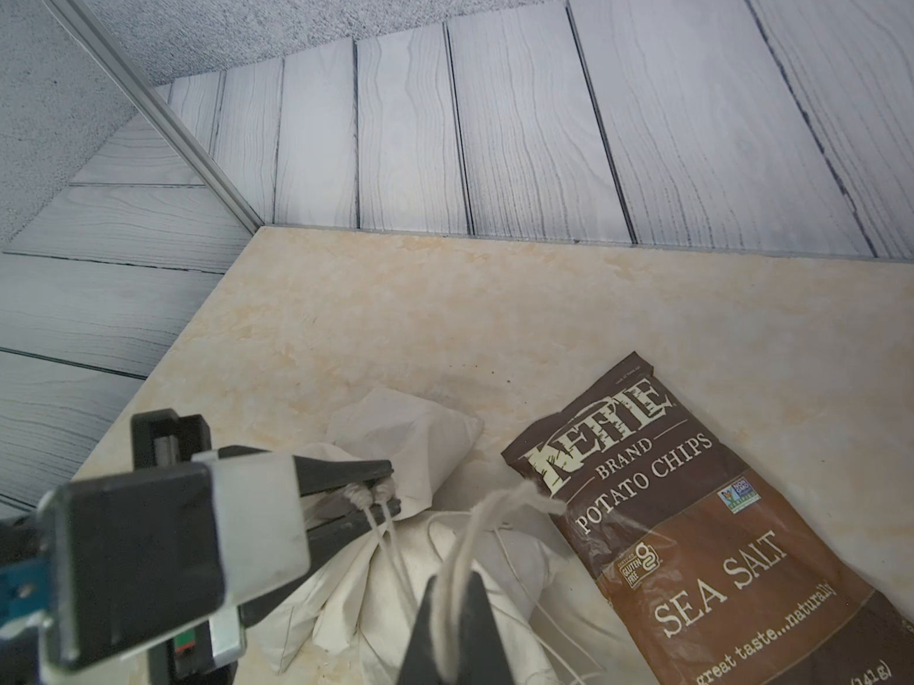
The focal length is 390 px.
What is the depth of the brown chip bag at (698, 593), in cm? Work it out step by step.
Physical size ≈ 14.7 cm
Opposite edges: (641, 652), (787, 502)
Apparent size = √((787 - 641)² + (652 - 502)²) = 209 px
Distance = focal length × physical size / apparent size = 390 × 14.7 / 209 = 27.4 cm
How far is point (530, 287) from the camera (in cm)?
48.7
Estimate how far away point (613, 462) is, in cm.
33.6
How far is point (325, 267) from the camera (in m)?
0.63
